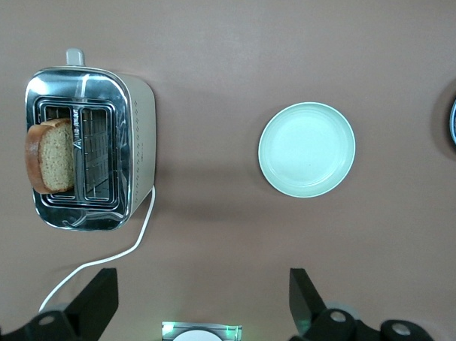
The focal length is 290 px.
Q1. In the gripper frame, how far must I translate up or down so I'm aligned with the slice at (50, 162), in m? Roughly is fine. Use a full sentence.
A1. The TCP, moving up or down in the end effector's frame to center on the slice at (50, 162), needs to go 0.04 m up.

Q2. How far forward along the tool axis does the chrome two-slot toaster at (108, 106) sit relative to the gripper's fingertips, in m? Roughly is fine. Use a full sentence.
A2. Measured along the approach axis, the fingertips are short of the chrome two-slot toaster at (108, 106) by 0.26 m.

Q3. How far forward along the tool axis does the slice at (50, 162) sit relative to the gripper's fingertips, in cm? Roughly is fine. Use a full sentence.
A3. Projected onto the approach axis, the distance from the fingertips to the slice at (50, 162) comes to 25 cm.

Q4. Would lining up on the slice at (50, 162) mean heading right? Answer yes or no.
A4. No.

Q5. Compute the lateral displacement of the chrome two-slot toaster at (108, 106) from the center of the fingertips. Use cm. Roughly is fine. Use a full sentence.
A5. With respect to the gripper tips, the lateral displacement of the chrome two-slot toaster at (108, 106) is 15 cm left.

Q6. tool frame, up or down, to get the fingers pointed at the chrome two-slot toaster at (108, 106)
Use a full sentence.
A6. For pointing at the chrome two-slot toaster at (108, 106), the required vertical shift in the end effector's frame is up.

